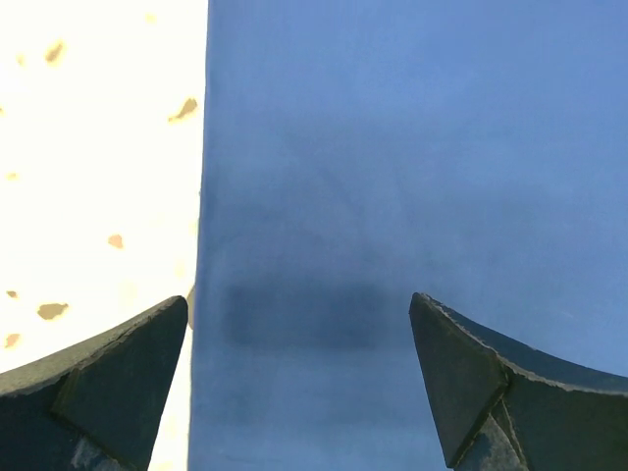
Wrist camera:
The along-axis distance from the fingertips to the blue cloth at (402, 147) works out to 66 mm.
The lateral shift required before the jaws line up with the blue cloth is 46 mm right.
